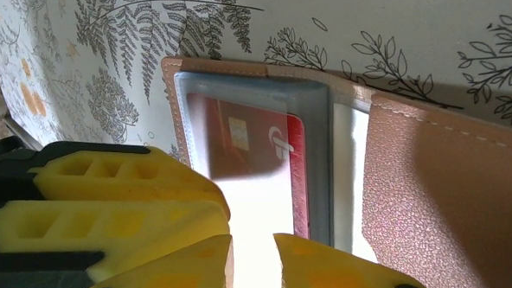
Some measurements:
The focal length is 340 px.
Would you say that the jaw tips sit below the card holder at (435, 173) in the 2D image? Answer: Yes.
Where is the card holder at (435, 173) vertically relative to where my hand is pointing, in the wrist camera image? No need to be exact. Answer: Up 24 mm.
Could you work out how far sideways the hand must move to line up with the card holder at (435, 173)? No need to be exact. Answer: Right 45 mm.
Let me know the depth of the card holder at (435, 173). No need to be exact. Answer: Approx. 84 mm.
